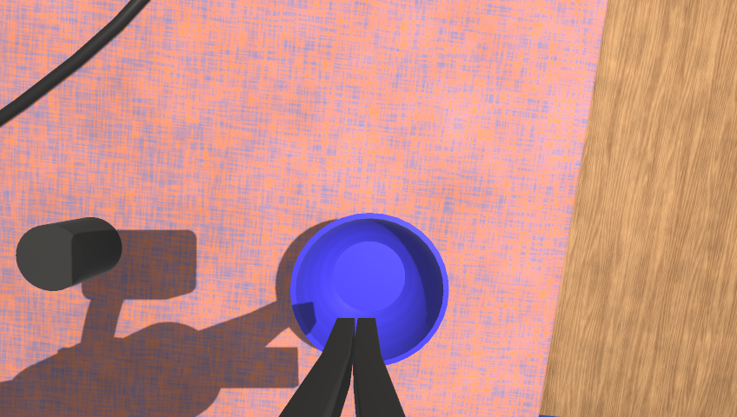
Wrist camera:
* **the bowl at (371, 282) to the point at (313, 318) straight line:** 42mm.
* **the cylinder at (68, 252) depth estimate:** 209mm.
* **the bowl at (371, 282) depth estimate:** 242mm.
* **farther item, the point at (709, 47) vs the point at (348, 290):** The point at (709, 47).
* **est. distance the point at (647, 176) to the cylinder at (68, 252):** 1091mm.
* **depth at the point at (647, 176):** 920mm.
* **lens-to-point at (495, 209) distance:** 242mm.
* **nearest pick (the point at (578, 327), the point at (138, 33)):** The point at (138, 33).
